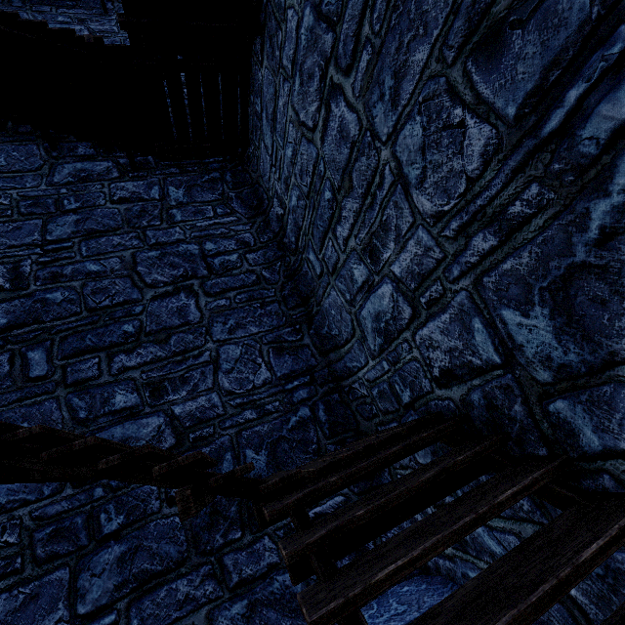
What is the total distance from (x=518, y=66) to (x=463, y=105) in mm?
348

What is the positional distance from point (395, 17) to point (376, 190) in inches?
47.1

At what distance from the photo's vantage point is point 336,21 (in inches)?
112

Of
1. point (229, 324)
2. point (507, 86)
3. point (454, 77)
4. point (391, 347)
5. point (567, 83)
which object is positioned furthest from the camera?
point (229, 324)

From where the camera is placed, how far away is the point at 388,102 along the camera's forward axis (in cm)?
250

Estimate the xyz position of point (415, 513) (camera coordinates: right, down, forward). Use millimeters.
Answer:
(719, 1401, 2182)

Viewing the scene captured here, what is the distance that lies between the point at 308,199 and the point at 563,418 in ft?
12.2

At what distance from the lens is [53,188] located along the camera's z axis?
558cm

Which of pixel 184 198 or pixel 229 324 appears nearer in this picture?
pixel 229 324

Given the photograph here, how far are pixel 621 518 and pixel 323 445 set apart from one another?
3419 mm

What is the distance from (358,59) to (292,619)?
5.79m

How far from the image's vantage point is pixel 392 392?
3621 millimetres

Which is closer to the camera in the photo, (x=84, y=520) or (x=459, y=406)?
(x=459, y=406)

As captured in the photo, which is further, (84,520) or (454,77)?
(84,520)

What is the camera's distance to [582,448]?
1.80 m

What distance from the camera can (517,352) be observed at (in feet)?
6.64

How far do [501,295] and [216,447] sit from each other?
12.7ft

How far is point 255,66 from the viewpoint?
4.93 m

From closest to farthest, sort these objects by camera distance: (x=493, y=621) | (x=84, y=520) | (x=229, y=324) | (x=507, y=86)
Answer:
1. (x=493, y=621)
2. (x=507, y=86)
3. (x=84, y=520)
4. (x=229, y=324)

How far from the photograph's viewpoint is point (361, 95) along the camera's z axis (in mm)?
2773

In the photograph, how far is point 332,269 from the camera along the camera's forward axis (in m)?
4.24

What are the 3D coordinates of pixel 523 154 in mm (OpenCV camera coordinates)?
(1141, -851, 1687)

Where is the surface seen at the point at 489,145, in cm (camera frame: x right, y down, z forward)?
(105, -99, 184)
